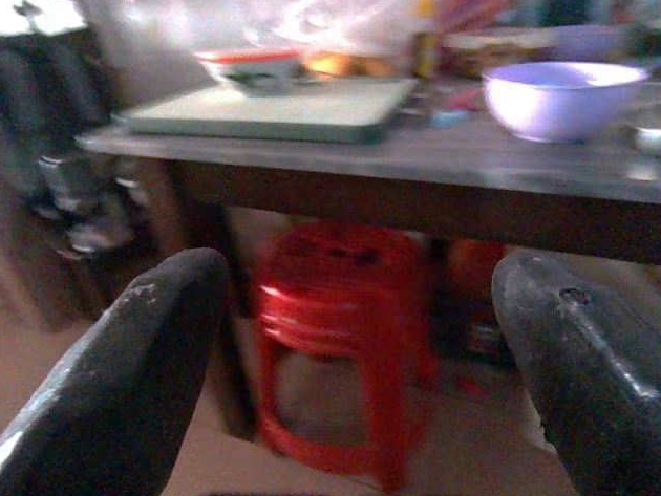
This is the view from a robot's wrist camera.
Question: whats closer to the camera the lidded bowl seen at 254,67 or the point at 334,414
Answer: The lidded bowl seen at 254,67, it seems.

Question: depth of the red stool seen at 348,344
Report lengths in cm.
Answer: That's 63.4 centimetres.

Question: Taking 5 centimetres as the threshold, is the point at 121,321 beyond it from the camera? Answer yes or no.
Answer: yes

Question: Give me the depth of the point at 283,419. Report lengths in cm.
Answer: The camera is 90.1 centimetres from the point at 283,419.

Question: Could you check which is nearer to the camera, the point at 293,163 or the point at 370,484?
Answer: The point at 293,163, I think.

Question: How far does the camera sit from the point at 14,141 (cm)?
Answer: 95.3 centimetres.

